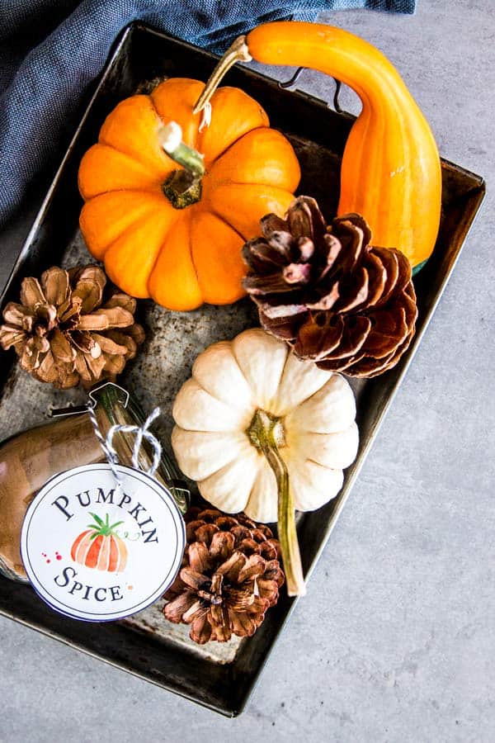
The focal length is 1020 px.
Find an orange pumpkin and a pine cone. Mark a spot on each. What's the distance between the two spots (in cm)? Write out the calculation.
Orange pumpkin: pixel (200, 226), depth ≈ 44.0 cm
Pine cone: pixel (331, 291), depth ≈ 40.2 cm
Offset across the image ≈ 6.2 cm
Depth offset = 44.0 - 40.2 = 3.8 cm
Total distance = √(offset across the image² + depth offset²) = √(6.2² + 3.8²) = 7.3 cm
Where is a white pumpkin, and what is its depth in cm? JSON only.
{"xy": [289, 412], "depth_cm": 45.1}
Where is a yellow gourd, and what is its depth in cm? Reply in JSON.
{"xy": [374, 137], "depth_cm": 43.6}
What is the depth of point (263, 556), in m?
0.462
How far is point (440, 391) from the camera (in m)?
0.543
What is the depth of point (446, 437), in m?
0.545
